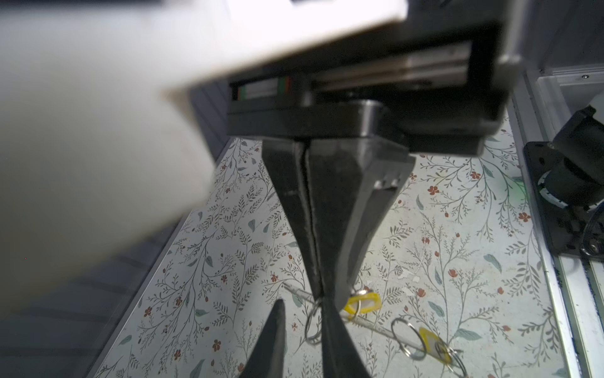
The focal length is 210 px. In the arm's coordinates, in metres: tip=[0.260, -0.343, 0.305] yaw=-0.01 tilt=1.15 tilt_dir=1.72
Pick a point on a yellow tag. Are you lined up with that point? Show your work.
Yellow tag: at (435, 344)
Spot straight below the gripper: (365, 349)
Gap right in the image ≈ 0.094 m
Gap up in the image ≈ 0.003 m
Image right, in the arm's axes = (cos(yaw), sin(yaw)) = (cos(-0.01), sin(-0.01)) = (1.000, -0.010)
Image up, in the arm's axes = (-sin(yaw), cos(yaw)) = (0.010, 1.000)
Move = gap right * image right + gap up * image up = 0.094 * (1.000, -0.010) + 0.003 * (0.010, 1.000) = (0.094, 0.002) m
New position = tip + move = (0.260, -0.343) + (0.094, 0.002) = (0.354, -0.341) m
Distance to move = sqrt(0.094^2 + 0.002^2) = 0.094 m
Lined up (within 0.02 m)? 0.094 >= 0.02, so no
